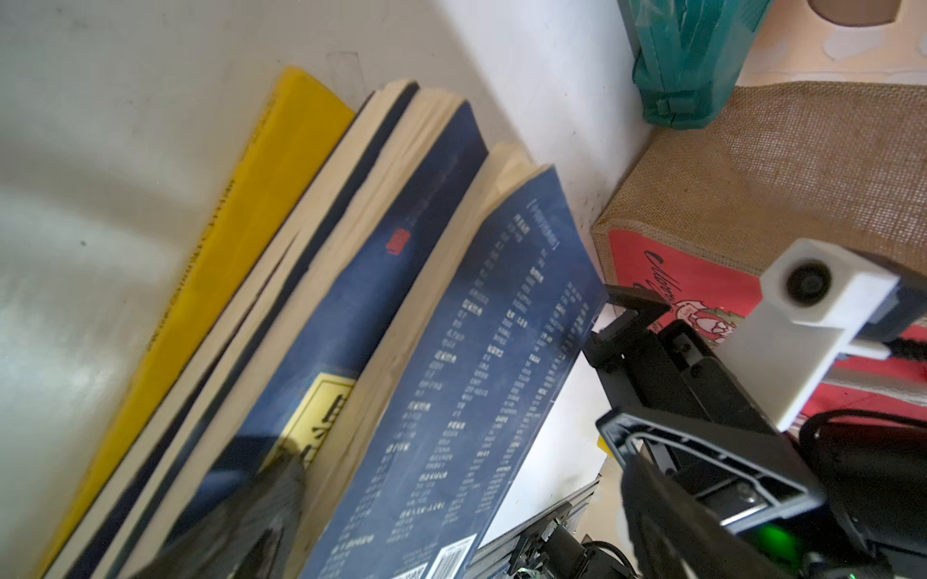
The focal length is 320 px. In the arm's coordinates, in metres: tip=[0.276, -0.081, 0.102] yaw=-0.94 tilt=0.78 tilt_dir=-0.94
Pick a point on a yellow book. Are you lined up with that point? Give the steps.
Yellow book: at (241, 210)
Spot straight below the gripper: (420, 429)
Gap right in the picture ≈ -0.022 m
Gap up in the picture ≈ 0.063 m
Picture right, in the arm's axes = (cos(yaw), sin(yaw)) = (cos(-0.94), sin(-0.94)) = (0.590, -0.808)
Picture up, in the arm's axes = (-sin(yaw), cos(yaw)) = (0.808, 0.590)
Move = gap right * picture right + gap up * picture up = -0.022 * (0.590, -0.808) + 0.063 * (0.808, 0.590) = (0.038, 0.055) m
Goal = tip + move = (0.276, -0.081) + (0.038, 0.055) = (0.314, -0.026) m
Length of the move = sqrt(0.038^2 + 0.055^2) = 0.067 m
Lined up (within 0.02 m)? 0.067 >= 0.02, so no
